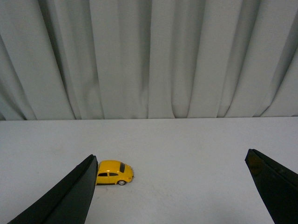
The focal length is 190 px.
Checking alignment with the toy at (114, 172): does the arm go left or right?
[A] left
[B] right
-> A
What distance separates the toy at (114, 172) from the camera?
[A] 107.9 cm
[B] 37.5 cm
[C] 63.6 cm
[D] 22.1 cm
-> B
